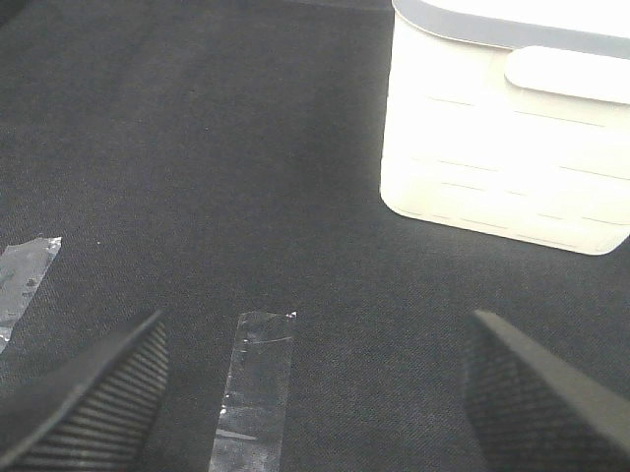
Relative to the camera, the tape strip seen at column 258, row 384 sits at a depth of 349 millimetres.
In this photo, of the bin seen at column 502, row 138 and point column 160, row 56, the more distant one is point column 160, row 56.
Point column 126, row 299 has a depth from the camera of 388 millimetres.
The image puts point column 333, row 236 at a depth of 435 millimetres.
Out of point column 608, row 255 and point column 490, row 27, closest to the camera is point column 490, row 27.
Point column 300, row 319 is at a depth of 383 millimetres.
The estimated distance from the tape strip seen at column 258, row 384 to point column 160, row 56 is 426 millimetres.
